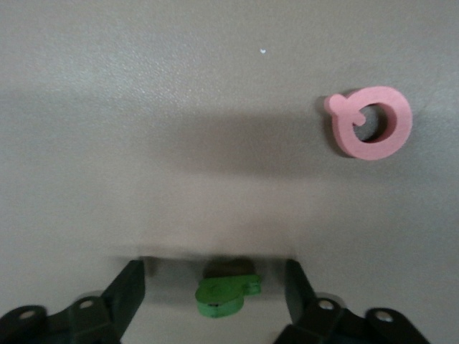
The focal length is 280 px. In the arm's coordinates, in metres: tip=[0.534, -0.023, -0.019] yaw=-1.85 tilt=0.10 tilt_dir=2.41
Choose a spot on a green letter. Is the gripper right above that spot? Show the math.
Green letter: pixel (227, 296)
Going straight down, the gripper lands at: (214, 280)
Error right in the image: about 0.009 m
Error up in the image: about 0.009 m (measured in the arm's xy plane; from this camera angle, the point appears below the landing spot)
Image right, in the arm's axes = (cos(yaw), sin(yaw)) = (cos(-1.85), sin(-1.85)) = (-0.276, -0.961)
Image up, in the arm's axes = (-sin(yaw), cos(yaw)) = (0.961, -0.276)
Move = error right * image right + error up * image up = 0.009 * (-0.276, -0.961) + 0.009 * (0.961, -0.276) = (0.006, -0.011) m
Goal = tip + move = (0.534, -0.023) + (0.006, -0.011) = (0.540, -0.034) m
Distance to move = sqrt(0.006^2 + (-0.011)^2) = 0.013 m
Lined up (within 0.02 m)? 0.013 < 0.02, so yes
